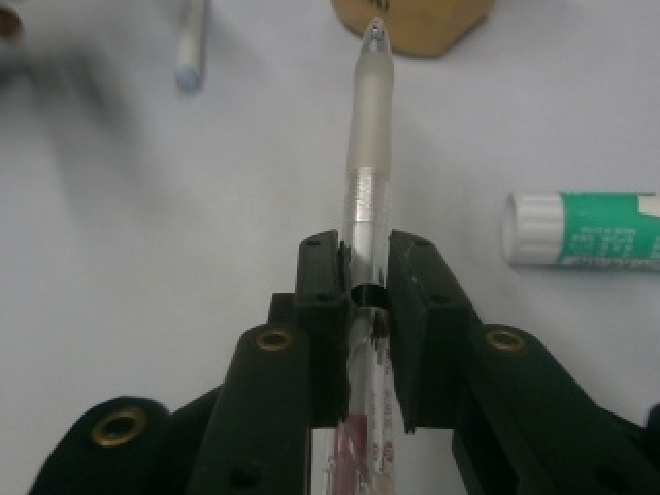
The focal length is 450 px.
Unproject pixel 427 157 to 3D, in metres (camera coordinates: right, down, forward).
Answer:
(0.042, -0.038, 0.193)

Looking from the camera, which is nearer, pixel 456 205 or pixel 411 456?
pixel 411 456

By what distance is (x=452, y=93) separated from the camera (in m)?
0.210

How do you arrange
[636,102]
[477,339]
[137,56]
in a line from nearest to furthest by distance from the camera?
[477,339] → [636,102] → [137,56]

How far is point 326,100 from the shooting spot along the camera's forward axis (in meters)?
0.219

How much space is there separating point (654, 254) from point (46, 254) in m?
0.232

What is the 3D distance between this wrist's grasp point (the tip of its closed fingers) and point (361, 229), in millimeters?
23

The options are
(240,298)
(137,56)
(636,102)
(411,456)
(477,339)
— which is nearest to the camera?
(477,339)

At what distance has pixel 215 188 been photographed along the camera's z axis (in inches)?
7.87

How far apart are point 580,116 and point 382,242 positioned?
0.150 meters

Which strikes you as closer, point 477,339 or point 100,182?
point 477,339

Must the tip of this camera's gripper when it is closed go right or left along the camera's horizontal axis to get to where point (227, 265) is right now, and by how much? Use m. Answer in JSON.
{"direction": "left", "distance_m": 0.047}

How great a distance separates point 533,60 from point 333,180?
114 millimetres

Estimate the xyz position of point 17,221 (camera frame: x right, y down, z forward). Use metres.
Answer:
(-0.147, -0.012, 0.206)

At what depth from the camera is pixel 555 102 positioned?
7.84 inches

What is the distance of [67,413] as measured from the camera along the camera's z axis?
0.157m

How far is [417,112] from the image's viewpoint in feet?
0.678

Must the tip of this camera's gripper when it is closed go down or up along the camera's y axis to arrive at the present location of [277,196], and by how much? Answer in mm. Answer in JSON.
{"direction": "up", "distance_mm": 28}

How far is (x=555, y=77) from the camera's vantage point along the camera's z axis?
20.7 centimetres

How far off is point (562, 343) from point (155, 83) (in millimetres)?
231

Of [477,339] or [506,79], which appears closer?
[477,339]

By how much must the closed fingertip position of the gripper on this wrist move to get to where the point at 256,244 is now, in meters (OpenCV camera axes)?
(-0.036, -0.008, 0.069)

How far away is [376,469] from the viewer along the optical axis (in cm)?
7.7

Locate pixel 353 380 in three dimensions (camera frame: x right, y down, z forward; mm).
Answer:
(4, 25, 84)

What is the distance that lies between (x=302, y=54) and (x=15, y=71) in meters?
0.181

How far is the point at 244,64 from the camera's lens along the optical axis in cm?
24.1

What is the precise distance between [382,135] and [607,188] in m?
0.121
